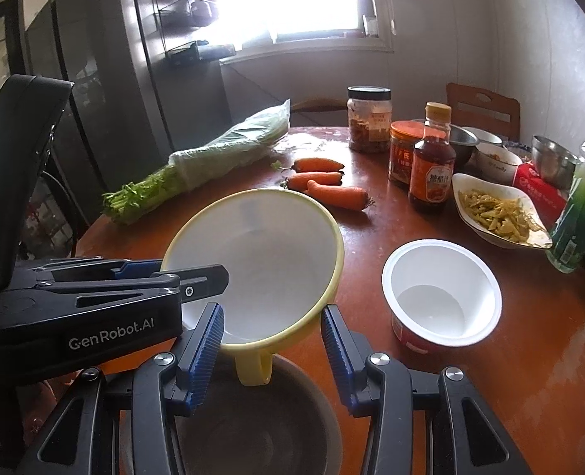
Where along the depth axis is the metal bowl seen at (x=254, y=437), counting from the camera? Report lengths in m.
about 0.146 meters
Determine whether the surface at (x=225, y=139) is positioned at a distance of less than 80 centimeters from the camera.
yes
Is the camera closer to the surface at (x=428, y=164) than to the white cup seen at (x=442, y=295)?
no
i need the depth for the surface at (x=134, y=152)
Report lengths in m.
about 0.861 meters
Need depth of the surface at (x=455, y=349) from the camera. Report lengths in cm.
about 18.1 centimeters
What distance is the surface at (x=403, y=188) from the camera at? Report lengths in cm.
about 38.9 centimeters
